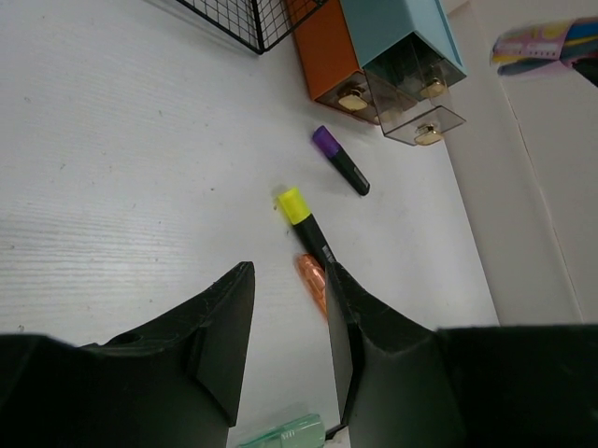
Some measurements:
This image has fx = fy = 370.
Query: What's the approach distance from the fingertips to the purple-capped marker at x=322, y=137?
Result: Approx. 27.5 centimetres
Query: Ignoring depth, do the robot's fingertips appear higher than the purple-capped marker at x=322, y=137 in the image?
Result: No
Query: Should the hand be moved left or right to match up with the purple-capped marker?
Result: Right
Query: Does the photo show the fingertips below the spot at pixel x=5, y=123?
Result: Yes
